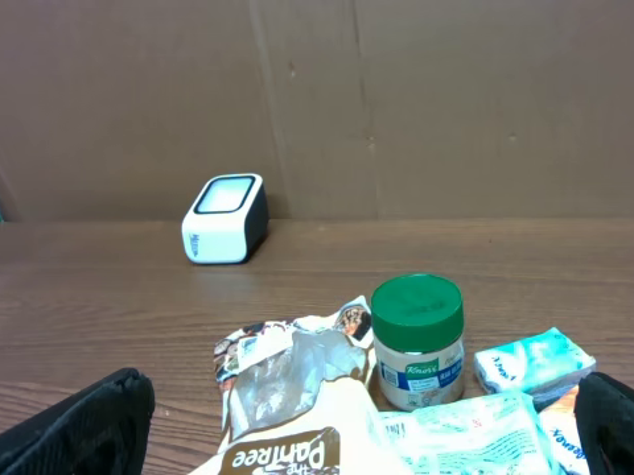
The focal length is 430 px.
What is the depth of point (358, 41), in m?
0.560
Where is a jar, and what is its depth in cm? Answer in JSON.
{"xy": [416, 302], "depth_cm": 29.9}
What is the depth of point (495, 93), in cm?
54.7
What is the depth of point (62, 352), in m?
0.433
